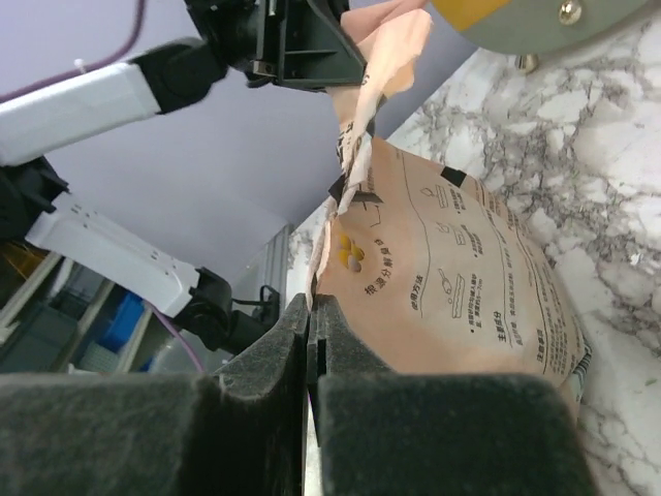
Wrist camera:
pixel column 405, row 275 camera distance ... 0.185 metres
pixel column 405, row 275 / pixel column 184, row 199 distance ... 0.706 metres
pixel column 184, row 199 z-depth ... 0.801 metres
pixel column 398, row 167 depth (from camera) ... 0.237 metres
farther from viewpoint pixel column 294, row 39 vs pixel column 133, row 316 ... Pixel column 133, row 316
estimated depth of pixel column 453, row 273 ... 0.207 metres
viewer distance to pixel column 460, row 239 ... 0.222 metres
